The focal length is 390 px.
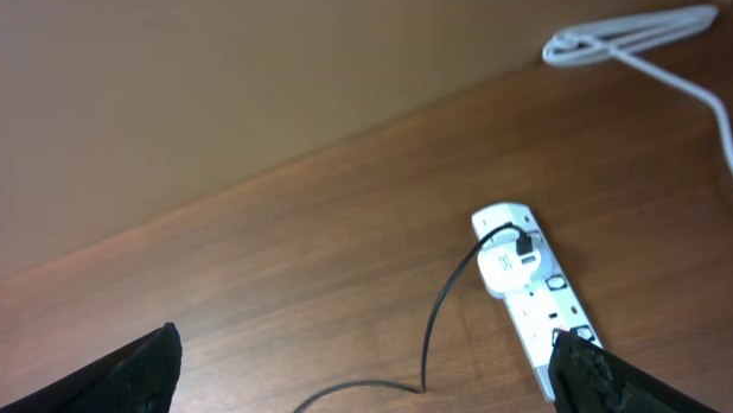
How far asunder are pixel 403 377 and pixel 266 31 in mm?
411

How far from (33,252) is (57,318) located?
13.2 centimetres

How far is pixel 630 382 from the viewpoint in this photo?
2.67 inches

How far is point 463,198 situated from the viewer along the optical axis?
1.620ft

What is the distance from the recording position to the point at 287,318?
1.577ft

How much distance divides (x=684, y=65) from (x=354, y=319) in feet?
1.760

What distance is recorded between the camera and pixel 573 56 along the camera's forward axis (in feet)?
1.750

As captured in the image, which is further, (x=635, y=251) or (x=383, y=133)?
(x=383, y=133)

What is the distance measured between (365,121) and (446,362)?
1.159ft

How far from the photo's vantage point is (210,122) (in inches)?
20.32

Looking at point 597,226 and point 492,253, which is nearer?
point 492,253

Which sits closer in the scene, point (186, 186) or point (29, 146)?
point (29, 146)

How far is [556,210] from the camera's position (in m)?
0.451

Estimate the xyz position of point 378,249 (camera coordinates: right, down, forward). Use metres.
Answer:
(0.016, 0.055, 0.492)

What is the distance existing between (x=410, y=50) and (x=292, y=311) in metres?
0.368

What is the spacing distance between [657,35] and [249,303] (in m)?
0.668

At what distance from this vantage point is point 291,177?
1.955 ft

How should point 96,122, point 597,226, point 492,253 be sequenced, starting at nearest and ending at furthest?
point 492,253, point 597,226, point 96,122

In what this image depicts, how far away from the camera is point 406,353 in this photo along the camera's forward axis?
0.420 meters

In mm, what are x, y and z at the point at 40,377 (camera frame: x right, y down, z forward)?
(-464, 245, 543)

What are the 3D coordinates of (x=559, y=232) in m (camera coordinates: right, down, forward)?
(0.220, 0.029, 0.438)

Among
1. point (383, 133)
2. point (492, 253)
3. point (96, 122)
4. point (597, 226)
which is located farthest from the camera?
point (383, 133)

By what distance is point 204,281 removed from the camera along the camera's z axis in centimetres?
54.4
